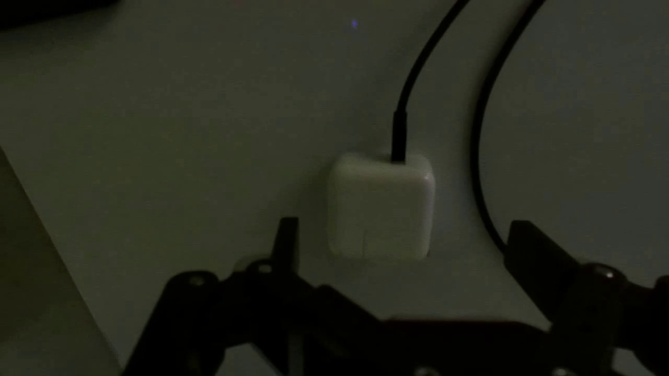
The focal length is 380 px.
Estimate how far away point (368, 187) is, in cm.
15.5
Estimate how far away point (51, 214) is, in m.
0.238
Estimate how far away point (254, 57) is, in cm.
17.9
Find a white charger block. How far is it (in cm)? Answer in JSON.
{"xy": [381, 208], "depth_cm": 15.7}
